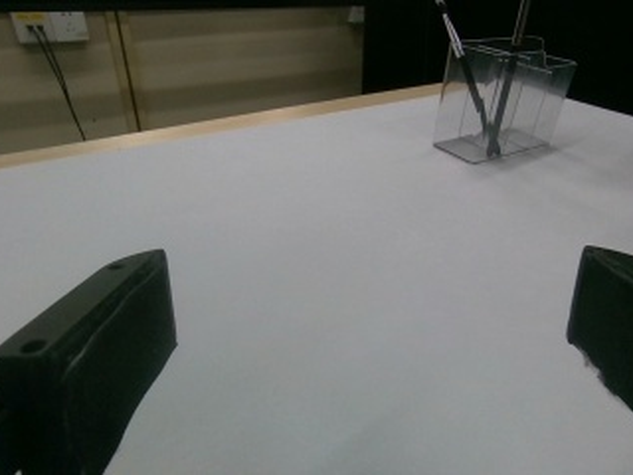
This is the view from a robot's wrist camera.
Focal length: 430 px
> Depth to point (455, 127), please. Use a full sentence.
Point (455, 127) has a depth from the camera of 414 mm.
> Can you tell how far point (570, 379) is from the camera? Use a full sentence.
The z-distance from the camera to point (570, 379) is 201 mm.
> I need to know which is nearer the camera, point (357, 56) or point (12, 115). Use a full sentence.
Between point (357, 56) and point (12, 115), the lens is nearest to point (12, 115).
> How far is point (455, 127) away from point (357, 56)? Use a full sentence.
The real-world distance between point (455, 127) and point (357, 56) is approximately 1607 mm.
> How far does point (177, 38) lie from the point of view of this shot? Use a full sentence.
The distance between the lens and point (177, 38) is 1408 mm.
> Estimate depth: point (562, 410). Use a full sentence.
The estimated depth of point (562, 410) from the camera is 187 mm.
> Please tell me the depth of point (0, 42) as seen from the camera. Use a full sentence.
In this image, the depth of point (0, 42) is roughly 1142 mm.
